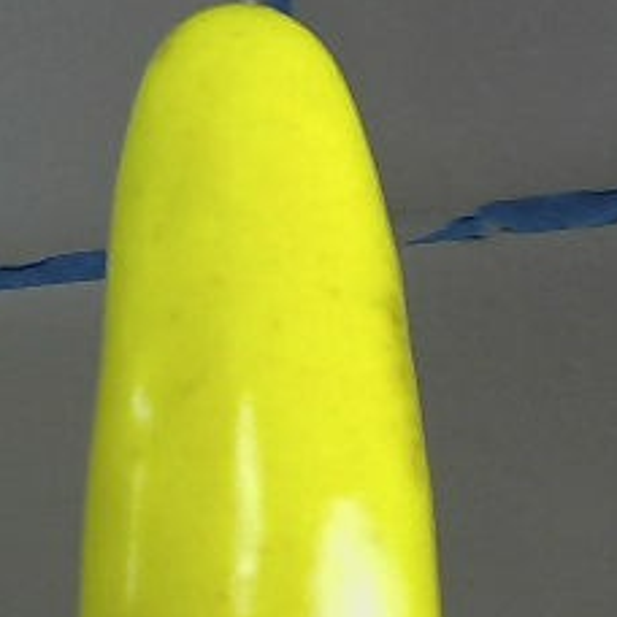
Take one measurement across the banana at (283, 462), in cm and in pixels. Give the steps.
Real size ≈ 3.8 cm
Opposite edges: (93, 462), (423, 462)
Apparent size = 423 − 93 = 330 px
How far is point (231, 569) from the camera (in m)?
0.13
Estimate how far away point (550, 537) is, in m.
0.32
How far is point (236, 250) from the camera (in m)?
0.15
